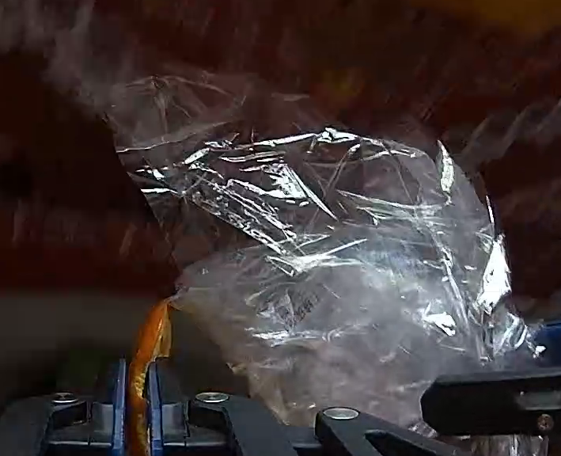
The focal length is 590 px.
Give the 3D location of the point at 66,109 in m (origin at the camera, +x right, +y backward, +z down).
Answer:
(-0.086, -0.228, -0.049)

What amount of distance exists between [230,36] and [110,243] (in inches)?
6.00

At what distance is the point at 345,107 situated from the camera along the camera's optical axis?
260mm

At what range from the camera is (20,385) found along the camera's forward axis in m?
0.433

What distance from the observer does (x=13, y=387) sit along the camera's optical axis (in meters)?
0.434

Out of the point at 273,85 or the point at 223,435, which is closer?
the point at 223,435

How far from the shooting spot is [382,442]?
9.1 cm

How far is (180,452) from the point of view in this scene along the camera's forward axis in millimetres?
96

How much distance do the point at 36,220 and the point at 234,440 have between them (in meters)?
0.234

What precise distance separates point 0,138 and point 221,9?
0.112 metres

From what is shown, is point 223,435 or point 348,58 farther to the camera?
point 348,58

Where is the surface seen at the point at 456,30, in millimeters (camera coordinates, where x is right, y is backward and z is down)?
(78, -235, -82)

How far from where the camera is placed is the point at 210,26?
0.210 m

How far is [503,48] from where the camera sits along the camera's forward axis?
24.9 centimetres

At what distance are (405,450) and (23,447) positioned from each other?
59 mm

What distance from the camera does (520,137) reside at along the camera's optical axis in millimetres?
307
